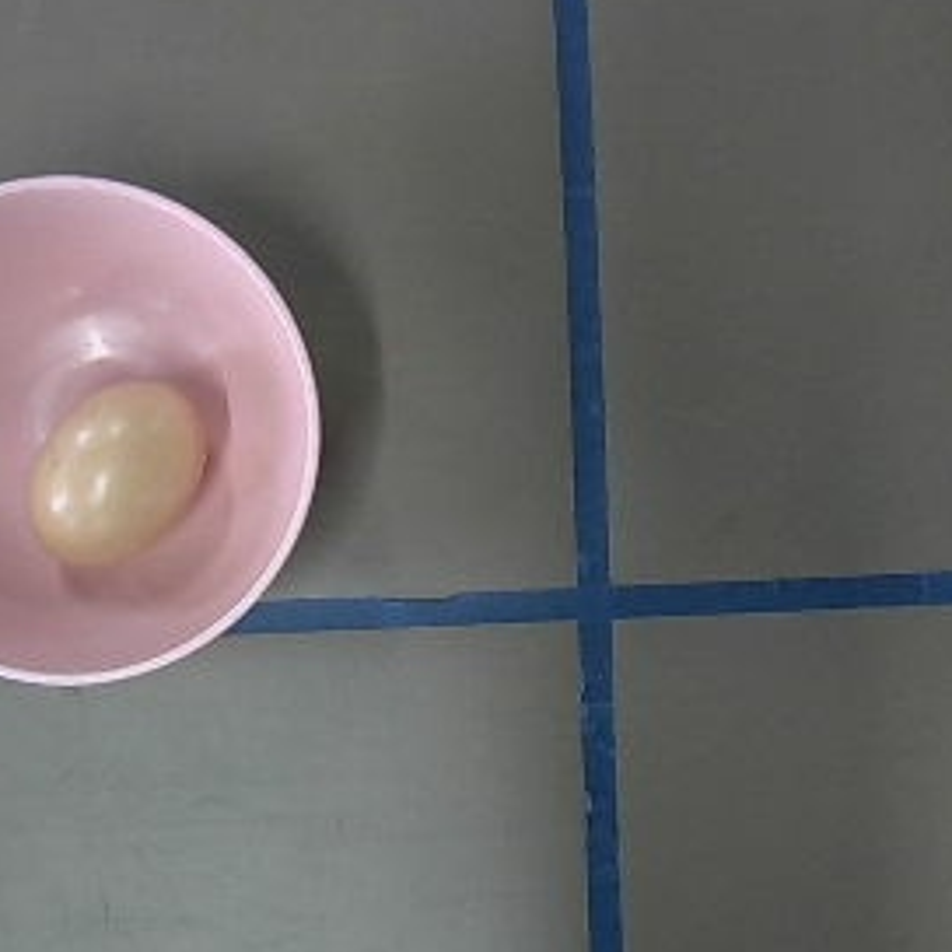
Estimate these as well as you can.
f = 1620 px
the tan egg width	5.9 centimetres
